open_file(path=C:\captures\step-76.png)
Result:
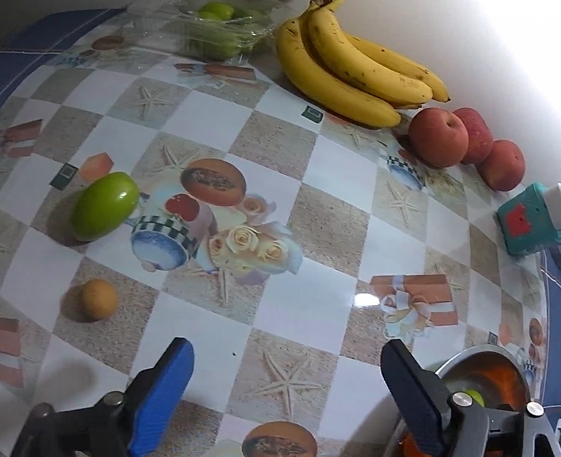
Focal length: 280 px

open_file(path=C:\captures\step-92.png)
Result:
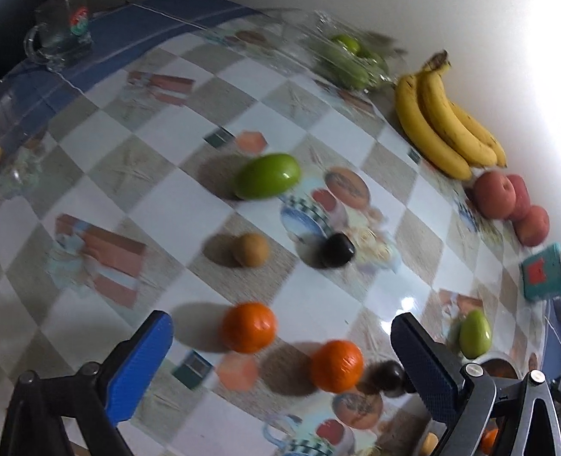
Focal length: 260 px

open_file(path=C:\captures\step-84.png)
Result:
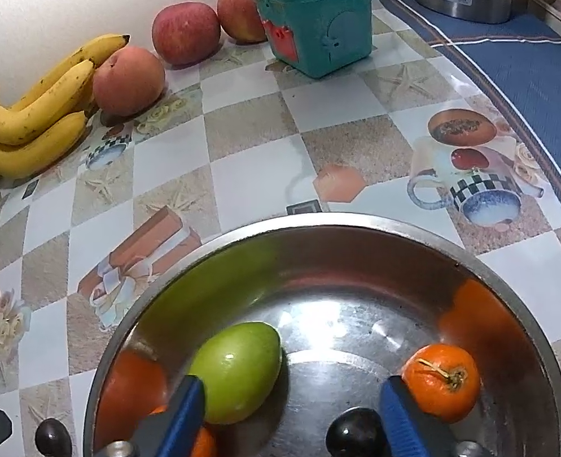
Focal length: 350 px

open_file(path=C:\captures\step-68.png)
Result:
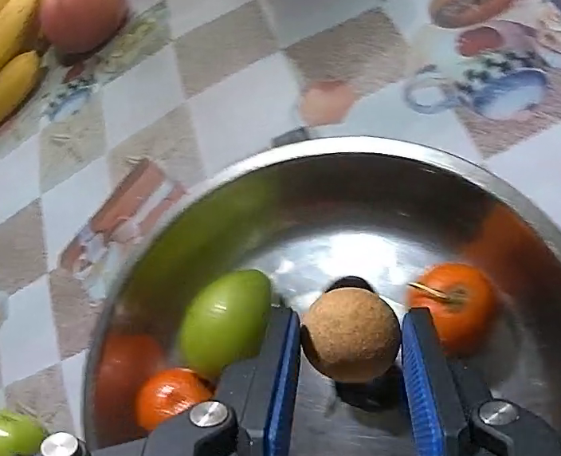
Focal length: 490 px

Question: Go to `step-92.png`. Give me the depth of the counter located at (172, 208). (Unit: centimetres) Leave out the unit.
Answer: 20.3

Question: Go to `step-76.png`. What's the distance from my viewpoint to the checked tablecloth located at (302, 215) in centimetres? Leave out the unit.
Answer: 22.6

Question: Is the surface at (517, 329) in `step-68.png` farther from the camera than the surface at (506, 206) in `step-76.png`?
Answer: nope

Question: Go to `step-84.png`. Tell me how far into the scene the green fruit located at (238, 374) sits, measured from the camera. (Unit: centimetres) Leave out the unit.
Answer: 13.8

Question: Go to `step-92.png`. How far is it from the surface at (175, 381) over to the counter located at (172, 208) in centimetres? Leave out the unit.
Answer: 13.4

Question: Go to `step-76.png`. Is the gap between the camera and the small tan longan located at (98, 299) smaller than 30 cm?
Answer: yep

